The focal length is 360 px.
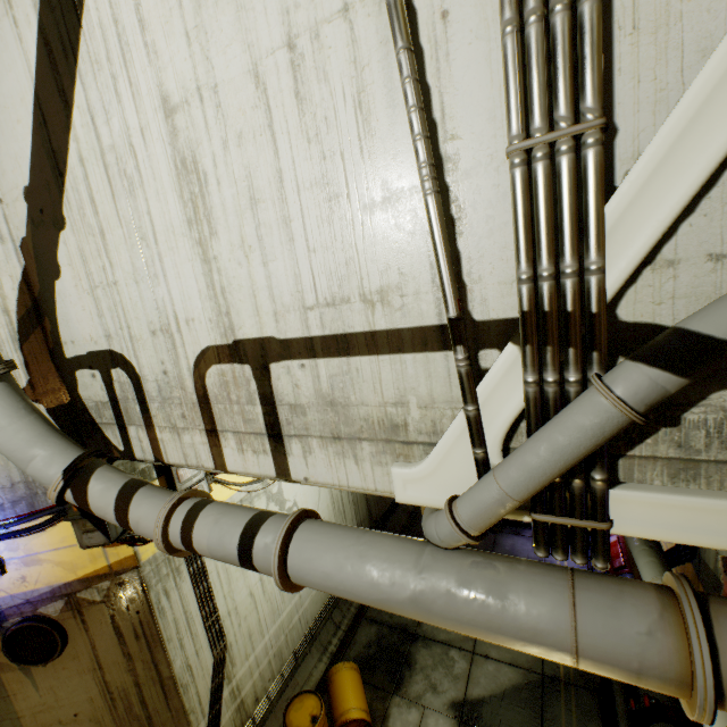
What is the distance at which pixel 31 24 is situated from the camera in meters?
3.43

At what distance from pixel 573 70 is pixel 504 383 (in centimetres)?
160

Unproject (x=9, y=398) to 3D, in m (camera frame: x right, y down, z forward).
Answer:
(-3.72, 0.36, 3.82)

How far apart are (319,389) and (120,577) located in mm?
5097

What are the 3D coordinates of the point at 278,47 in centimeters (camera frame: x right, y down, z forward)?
(-57, -212, 244)

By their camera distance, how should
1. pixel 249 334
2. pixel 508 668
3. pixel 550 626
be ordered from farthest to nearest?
1. pixel 508 668
2. pixel 249 334
3. pixel 550 626

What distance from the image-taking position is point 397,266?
2.46m

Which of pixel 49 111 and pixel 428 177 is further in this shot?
pixel 49 111

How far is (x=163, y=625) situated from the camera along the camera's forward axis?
18.9ft

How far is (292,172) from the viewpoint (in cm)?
263

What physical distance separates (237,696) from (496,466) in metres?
8.18

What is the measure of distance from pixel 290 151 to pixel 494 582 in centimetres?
316

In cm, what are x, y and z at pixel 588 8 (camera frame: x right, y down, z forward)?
(101, -159, 163)

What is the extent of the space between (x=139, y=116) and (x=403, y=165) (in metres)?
2.51

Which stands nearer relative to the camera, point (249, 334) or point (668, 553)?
point (249, 334)

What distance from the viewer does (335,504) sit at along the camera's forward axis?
33.9 feet

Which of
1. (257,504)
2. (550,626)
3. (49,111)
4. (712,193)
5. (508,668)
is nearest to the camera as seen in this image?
(712,193)

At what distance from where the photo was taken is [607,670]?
192 cm

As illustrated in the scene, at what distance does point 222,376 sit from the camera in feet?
11.5

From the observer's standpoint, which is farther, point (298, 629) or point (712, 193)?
point (298, 629)

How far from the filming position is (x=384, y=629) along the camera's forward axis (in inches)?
381

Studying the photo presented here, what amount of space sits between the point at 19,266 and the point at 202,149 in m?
3.46

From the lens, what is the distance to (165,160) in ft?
10.3
